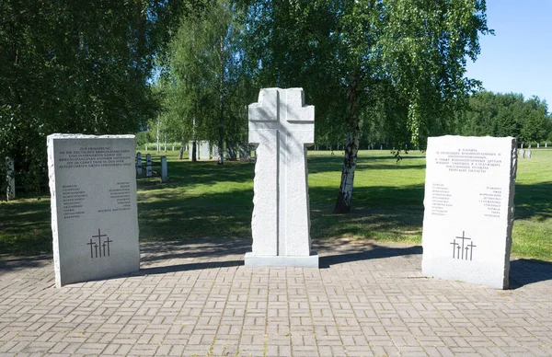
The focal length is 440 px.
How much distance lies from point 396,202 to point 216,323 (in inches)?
474

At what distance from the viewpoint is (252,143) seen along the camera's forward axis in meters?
7.36

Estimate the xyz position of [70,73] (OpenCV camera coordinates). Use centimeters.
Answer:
(-400, -205, 858)

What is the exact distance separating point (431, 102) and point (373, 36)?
217 cm

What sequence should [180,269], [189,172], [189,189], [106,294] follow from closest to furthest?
[106,294] < [180,269] < [189,189] < [189,172]

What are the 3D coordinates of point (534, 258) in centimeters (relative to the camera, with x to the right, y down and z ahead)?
(497, 153, 849)

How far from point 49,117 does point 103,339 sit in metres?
4.95

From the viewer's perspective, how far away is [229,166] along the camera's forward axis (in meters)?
32.9

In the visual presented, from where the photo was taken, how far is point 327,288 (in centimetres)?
633

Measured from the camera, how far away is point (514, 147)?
6242mm

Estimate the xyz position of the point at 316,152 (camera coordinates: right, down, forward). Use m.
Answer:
(6.56, -4.29, 72.19)

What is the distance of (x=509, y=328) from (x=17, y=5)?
31.4ft

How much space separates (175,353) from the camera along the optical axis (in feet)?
14.3

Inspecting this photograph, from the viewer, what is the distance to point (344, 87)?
1238 cm

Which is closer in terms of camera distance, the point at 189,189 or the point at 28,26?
the point at 28,26

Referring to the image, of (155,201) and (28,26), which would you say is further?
(155,201)

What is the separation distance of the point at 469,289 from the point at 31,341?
5.66m

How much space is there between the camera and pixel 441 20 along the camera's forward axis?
1015cm

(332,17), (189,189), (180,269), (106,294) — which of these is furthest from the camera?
(189,189)

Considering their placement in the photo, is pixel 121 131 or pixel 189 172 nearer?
pixel 121 131

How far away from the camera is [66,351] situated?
14.4 ft

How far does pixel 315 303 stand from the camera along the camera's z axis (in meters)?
5.73

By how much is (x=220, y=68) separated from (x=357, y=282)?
2819cm
